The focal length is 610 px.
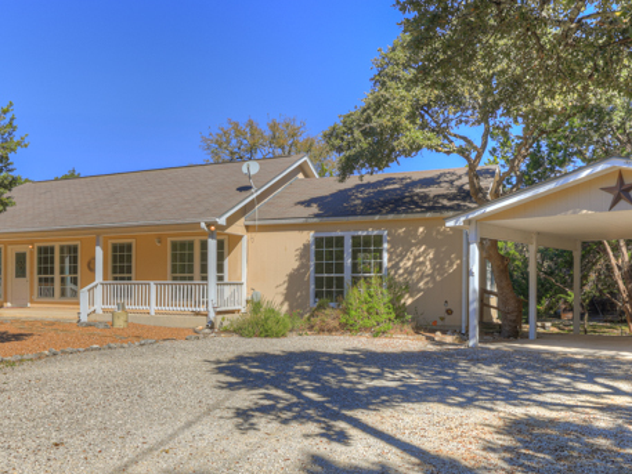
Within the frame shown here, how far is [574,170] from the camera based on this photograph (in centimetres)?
1162

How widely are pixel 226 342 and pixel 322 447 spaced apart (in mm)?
8268

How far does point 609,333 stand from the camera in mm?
16988

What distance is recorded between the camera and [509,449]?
5456 millimetres

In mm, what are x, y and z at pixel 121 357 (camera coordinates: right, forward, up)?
(-3644, 11125, -2280)

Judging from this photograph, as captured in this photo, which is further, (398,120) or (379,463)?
(398,120)

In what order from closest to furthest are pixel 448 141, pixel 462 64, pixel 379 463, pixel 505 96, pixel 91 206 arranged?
pixel 379 463, pixel 462 64, pixel 505 96, pixel 448 141, pixel 91 206

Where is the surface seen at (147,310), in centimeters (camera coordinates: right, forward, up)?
(-483, 1716, -215)

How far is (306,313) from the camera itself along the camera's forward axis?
17134mm

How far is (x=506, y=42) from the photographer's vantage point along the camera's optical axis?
33.9 feet

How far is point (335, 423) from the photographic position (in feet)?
20.9

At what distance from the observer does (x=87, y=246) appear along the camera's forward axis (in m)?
19.5

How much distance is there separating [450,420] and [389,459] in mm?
1573

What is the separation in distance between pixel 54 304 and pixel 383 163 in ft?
38.4

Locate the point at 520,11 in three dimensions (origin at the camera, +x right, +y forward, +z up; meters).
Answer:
(2.29, 7.05, 2.48)

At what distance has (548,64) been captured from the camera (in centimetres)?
823

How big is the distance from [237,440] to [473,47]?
5467 mm

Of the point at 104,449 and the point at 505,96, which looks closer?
the point at 104,449

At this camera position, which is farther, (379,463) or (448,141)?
(448,141)

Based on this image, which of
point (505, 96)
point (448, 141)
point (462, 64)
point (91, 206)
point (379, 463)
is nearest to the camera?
point (379, 463)

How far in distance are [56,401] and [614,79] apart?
319 inches

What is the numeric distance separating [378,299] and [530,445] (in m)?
9.57

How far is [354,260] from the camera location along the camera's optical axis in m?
16.9
